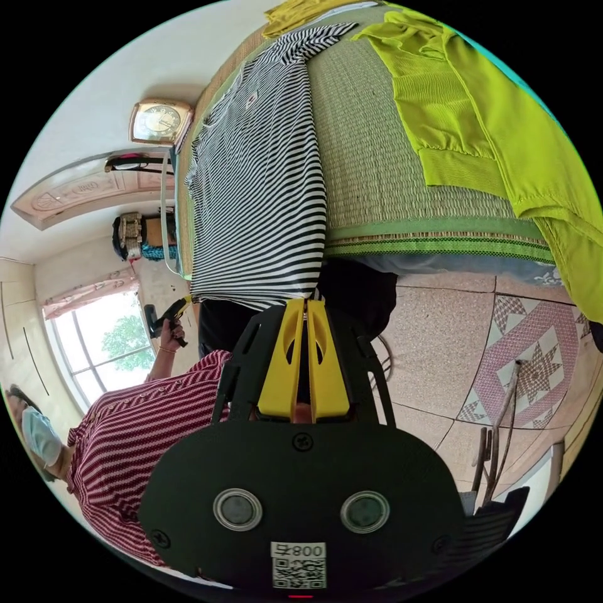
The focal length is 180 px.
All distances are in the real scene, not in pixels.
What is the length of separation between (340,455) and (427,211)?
6.90 inches

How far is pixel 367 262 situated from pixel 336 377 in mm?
172

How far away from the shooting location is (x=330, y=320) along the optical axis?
0.099 meters

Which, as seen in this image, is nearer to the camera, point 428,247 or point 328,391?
point 328,391

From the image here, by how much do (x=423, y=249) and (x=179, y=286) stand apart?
316.3cm

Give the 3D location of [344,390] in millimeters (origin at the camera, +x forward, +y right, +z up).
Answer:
(66, 16, -34)

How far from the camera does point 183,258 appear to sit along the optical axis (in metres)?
0.778

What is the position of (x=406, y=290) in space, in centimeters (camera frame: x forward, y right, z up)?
(62.3, 40.3, 6.4)

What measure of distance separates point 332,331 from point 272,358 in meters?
0.035

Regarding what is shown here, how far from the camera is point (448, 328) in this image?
0.529m

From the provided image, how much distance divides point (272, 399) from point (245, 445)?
22 mm

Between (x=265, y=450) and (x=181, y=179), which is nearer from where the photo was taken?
(x=265, y=450)

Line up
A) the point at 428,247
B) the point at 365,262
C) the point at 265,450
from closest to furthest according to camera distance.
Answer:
the point at 265,450 → the point at 428,247 → the point at 365,262

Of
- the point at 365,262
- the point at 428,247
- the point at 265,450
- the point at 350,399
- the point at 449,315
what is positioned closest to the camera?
the point at 265,450

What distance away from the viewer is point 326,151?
0.166m

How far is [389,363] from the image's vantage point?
2.469 feet

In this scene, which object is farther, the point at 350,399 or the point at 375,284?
the point at 375,284

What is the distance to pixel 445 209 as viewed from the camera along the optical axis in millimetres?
105

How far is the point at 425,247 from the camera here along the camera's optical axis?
5.08 inches

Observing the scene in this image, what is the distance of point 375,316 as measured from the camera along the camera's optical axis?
263 millimetres

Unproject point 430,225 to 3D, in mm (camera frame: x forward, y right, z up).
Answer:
(119, 109, 70)

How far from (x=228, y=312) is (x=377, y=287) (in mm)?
406

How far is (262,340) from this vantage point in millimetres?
86
